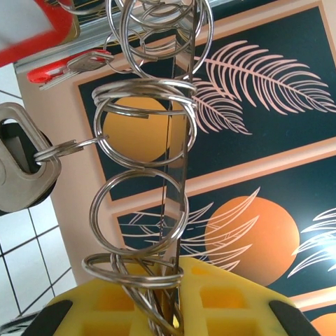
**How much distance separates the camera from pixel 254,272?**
Approx. 67.6 centimeters

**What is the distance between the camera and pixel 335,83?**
Approx. 65.4 centimeters

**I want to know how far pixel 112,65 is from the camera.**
Approx. 69.5 centimeters

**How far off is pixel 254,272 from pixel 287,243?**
Approx. 10.6 centimeters

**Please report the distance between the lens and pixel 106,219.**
Approx. 70.3 centimeters

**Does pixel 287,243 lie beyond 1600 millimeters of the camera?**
No

